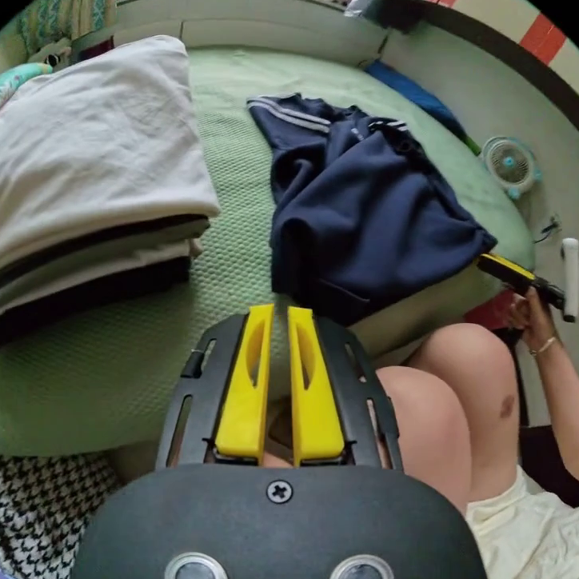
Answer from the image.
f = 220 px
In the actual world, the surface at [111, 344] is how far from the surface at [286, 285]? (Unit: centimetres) 18.1
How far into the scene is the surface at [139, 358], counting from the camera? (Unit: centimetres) 17.2
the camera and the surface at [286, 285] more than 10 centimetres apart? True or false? True
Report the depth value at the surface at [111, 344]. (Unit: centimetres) 16.6
